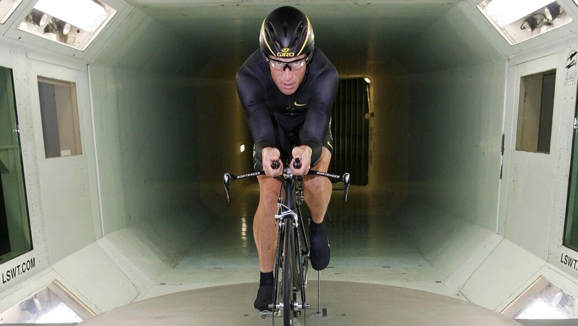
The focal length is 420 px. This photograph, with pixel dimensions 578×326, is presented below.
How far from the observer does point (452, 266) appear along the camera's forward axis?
4203 mm

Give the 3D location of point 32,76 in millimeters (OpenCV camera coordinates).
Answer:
(-1986, -664, 3276)

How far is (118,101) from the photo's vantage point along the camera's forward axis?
4.58m

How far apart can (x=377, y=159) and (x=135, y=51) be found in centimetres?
656

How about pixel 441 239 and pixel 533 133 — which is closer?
pixel 533 133

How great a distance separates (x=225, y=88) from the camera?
378 inches

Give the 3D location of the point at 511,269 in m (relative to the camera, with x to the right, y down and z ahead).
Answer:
(1.89, 0.90, 3.48)

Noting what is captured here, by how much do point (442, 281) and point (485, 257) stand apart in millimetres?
471

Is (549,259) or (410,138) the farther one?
(410,138)

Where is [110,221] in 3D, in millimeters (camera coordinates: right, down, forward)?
(-1863, 612, 4397)

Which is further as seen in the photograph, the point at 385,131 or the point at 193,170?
the point at 385,131

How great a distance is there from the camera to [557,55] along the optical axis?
3.16 meters

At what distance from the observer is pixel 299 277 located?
7.38 ft

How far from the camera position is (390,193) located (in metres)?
8.14

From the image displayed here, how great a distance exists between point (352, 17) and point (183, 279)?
3.27m

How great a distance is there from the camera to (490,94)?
13.8 ft

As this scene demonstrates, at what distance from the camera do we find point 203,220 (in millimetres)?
6602

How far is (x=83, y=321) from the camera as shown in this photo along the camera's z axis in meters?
2.47

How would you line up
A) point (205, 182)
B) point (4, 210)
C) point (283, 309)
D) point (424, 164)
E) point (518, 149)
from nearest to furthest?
point (283, 309), point (4, 210), point (518, 149), point (424, 164), point (205, 182)

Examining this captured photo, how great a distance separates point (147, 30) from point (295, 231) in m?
3.19

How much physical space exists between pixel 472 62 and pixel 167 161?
4.15 m

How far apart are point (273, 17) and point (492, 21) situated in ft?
7.64

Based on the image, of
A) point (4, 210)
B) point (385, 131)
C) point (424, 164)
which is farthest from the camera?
point (385, 131)
